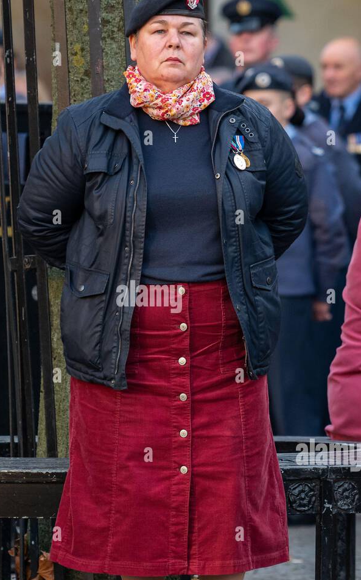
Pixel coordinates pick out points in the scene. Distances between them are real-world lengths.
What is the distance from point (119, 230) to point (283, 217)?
0.82m

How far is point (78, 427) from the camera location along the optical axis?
367 inches

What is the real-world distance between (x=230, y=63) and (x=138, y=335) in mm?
12528

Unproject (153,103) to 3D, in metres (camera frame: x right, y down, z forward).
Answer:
(-0.08, -0.54, 9.12)

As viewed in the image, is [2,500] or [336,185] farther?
[336,185]

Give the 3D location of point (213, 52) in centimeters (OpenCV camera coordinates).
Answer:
(22, -161, 2147)

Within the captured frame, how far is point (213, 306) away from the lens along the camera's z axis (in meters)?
9.12

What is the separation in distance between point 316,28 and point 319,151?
289 inches

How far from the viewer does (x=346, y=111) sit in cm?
1993

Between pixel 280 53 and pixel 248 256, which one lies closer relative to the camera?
pixel 248 256

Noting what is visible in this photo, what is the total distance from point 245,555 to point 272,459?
401 mm

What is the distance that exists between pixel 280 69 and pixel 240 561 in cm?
762

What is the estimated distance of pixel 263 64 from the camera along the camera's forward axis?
58.5ft

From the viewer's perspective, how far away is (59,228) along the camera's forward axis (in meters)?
9.44

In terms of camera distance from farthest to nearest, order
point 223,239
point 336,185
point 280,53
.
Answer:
point 280,53 → point 336,185 → point 223,239

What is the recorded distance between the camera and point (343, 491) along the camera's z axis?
32.0 feet

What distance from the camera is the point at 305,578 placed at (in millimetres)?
13326

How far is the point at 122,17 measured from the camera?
34.6 feet

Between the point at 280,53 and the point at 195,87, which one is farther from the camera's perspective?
the point at 280,53

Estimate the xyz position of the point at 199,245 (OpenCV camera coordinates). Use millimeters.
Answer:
(56, -129, 9096)

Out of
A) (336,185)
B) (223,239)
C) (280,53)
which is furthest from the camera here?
(280,53)

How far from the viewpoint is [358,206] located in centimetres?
1753

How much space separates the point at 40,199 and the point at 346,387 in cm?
241
